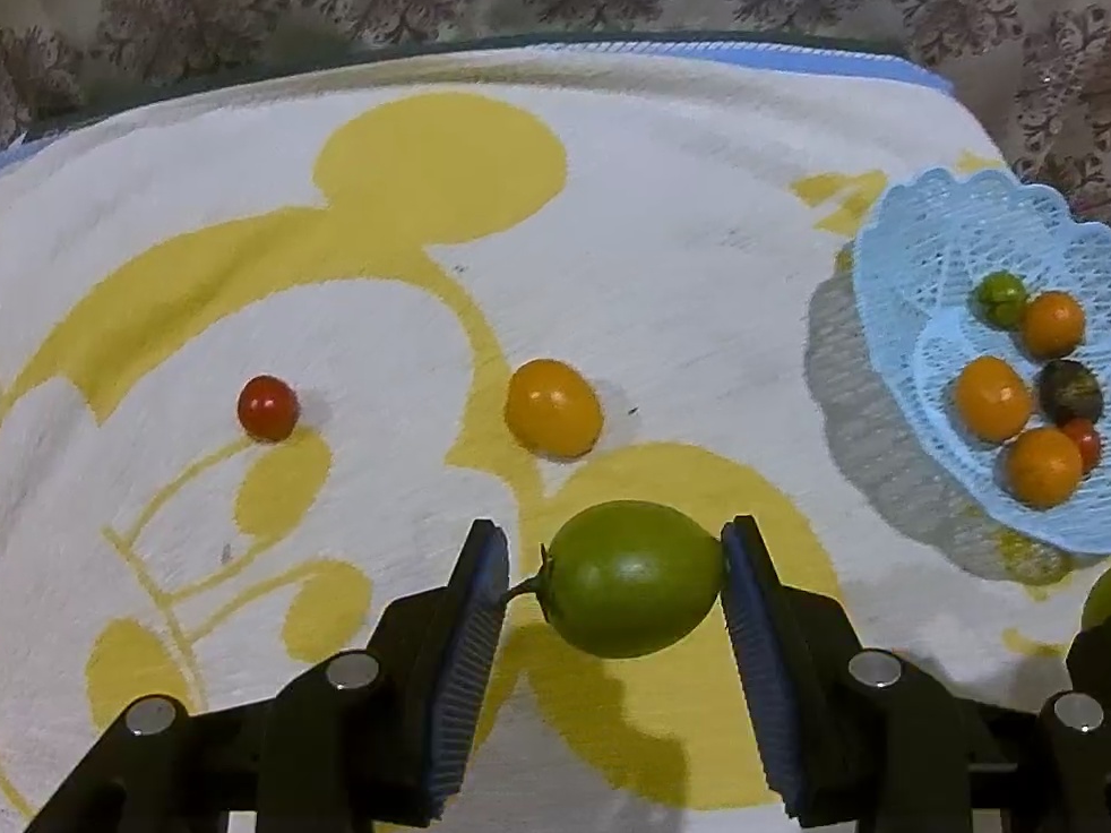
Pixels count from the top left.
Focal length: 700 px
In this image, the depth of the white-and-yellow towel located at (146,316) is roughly 31.0 centimetres.
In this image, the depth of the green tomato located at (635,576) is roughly 10.8 centimetres.
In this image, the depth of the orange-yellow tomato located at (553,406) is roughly 28.2 centimetres.
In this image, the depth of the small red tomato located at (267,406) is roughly 27.9 centimetres.
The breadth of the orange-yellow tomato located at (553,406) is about 4.2 centimetres.
